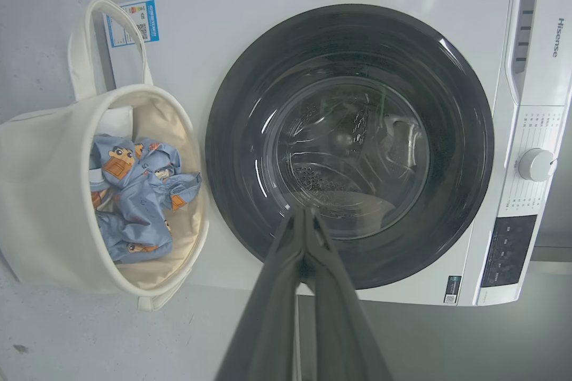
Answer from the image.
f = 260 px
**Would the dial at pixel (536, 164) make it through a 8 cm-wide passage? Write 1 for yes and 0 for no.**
1

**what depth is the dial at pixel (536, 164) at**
39 cm

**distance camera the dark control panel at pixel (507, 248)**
46 cm

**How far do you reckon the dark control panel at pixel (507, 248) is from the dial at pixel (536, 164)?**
16 cm

